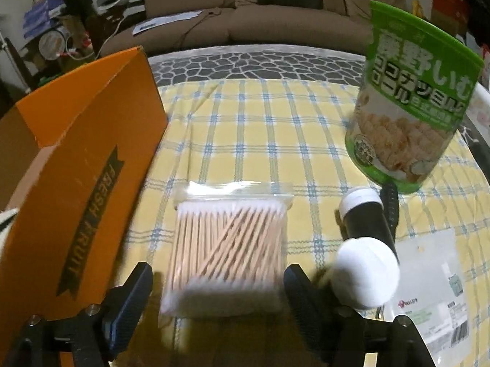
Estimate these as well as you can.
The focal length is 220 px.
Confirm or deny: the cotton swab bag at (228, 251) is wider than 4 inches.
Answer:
no
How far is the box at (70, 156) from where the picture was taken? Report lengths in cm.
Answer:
around 9.1 centimetres
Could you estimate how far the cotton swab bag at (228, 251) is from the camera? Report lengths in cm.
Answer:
around 12.0 centimetres
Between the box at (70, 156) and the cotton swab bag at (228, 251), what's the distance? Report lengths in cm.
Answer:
around 9.8 centimetres
